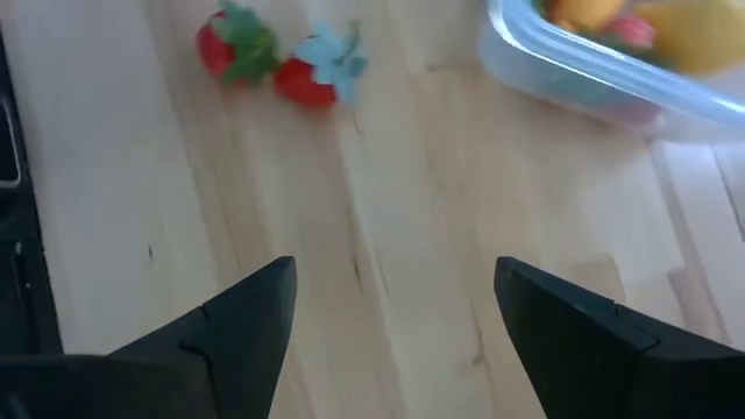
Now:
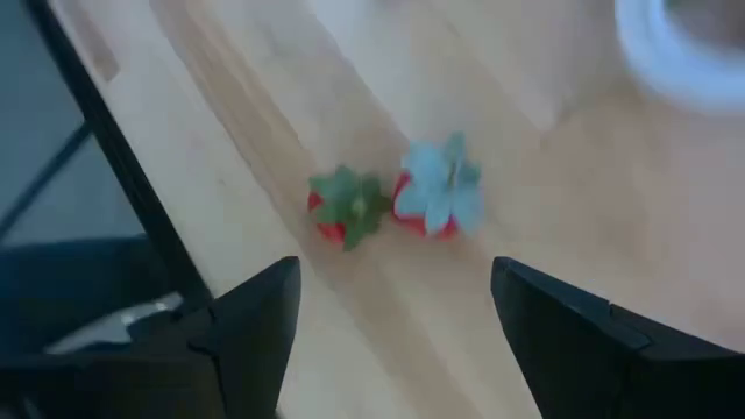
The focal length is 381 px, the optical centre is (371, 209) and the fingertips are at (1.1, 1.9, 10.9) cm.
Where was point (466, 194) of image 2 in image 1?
[347, 79]
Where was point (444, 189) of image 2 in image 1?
[334, 63]
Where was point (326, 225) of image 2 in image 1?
[218, 41]
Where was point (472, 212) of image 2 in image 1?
[347, 93]
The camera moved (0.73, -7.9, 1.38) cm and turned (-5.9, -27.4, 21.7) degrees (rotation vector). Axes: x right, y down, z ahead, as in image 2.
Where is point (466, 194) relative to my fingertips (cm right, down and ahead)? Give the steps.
Same point in image 1: (347, 79)
Lens distortion: small
Corrected for the turn = (347, 79) rotated by (5.9, 27.4, -21.7) degrees = (475, 9)
Shift in y = 9 - 194 = -185 px
Pixels from centre = 9 - 209 = -200 px
Depth = (focal length * move down - pixels from centre * move ahead) / shift = (381 * (-7.9) - (-200) * 1.38) / (-185) = (-3009.9 - (-276)) / (-185) = -2733.9 / (-185) = 14.8 cm
Right of the camera = (x - centre x) * depth / focal length = (466 - 371) * 14.8 / 381 = 3.7 cm
Down from the camera = (y - centre y) * depth / focal length = (194 - 209) * 14.8 / 381 = -0.6 cm
From the fingertips = (right, down, depth) - fingertips = (3.7, -0.6, 14.8) - (1.1, 1.9, 10.9) = (2.6, -2.5, 3.9) cm
Would closing now pinch that exact spot? no
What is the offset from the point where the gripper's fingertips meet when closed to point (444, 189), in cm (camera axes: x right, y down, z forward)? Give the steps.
Same point in image 1: (334, 63)
Lens distortion: small
Corrected for the turn = (334, 63) rotated by (5.9, 27.4, -21.7) degrees = (455, 1)
Shift in y = 1 - 189 = -188 px
Pixels from centre = 1 - 209 = -208 px
Depth = (focal length * move down - pixels from centre * move ahead) / shift = (381 * (-7.9) - (-208) * 1.38) / (-188) = (-3009.9 - (-287.04)) / (-188) = -2722.86 / (-188) = 14.5 cm
Right of the camera = (x - centre x) * depth / focal length = (444 - 371) * 14.5 / 381 = 2.8 cm
Down from the camera = (y - centre y) * depth / focal length = (189 - 209) * 14.5 / 381 = -0.8 cm
From the fingertips = (right, down, depth) - fingertips = (2.8, -0.8, 14.5) - (1.1, 1.9, 10.9) = (1.7, -2.7, 3.6) cm
Would closing now pinch that exact spot? no
